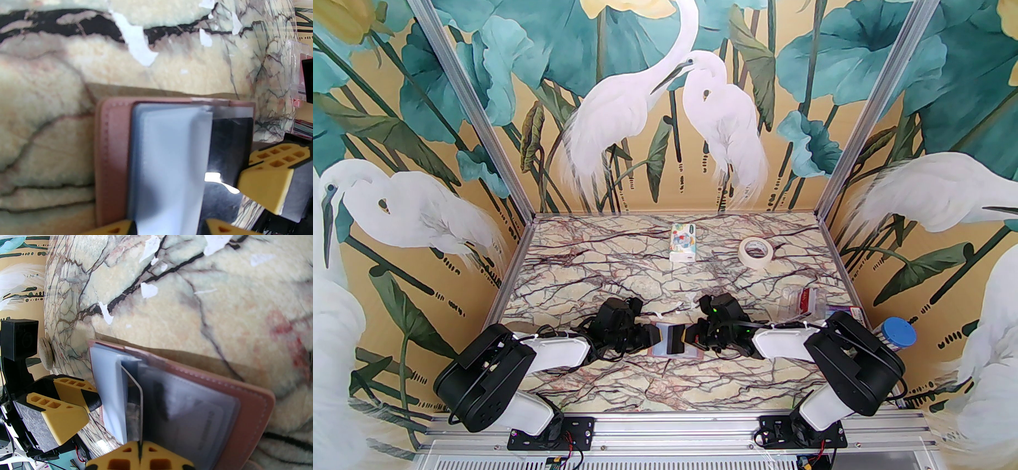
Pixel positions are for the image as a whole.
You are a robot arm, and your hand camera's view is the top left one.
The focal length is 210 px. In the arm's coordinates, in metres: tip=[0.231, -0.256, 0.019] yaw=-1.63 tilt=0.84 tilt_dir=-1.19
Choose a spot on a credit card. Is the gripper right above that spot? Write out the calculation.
Credit card: pixel (227, 147)
Where the gripper would land: (151, 217)
Offset right in the picture ≈ 0.060 m
Offset up in the picture ≈ 0.027 m
Picture right, in the arm's axes = (cos(yaw), sin(yaw)) = (cos(-1.63), sin(-1.63)) = (-0.059, -0.998)
Picture up, in the arm's axes = (-sin(yaw), cos(yaw)) = (0.998, -0.059)
Move = offset right × picture right + offset up × picture up = 0.060 × (-0.059, -0.998) + 0.027 × (0.998, -0.059) = (0.023, -0.061) m
Goal = tip + move = (0.231, -0.256) + (0.023, -0.061) = (0.254, -0.317) m
Length of the move = √(0.023² + (-0.061)²) = 0.065 m
Lined up (within 0.02 m)? 0.065 ≥ 0.02, so no
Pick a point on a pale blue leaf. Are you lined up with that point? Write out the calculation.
Pale blue leaf: pixel (172, 159)
Where the gripper would land: (151, 217)
Offset right in the picture ≈ 0.012 m
Offset up in the picture ≈ 0.029 m
Picture right, in the arm's axes = (cos(yaw), sin(yaw)) = (cos(-1.63), sin(-1.63)) = (-0.059, -0.998)
Picture up, in the arm's axes = (-sin(yaw), cos(yaw)) = (0.998, -0.059)
Move = offset right × picture right + offset up × picture up = 0.012 × (-0.059, -0.998) + 0.029 × (0.998, -0.059) = (0.028, -0.014) m
Goal = tip + move = (0.231, -0.256) + (0.028, -0.014) = (0.259, -0.270) m
Length of the move = √(0.028² + (-0.014)²) = 0.031 m
Lined up (within 0.02 m)? 0.031 ≥ 0.02, so no
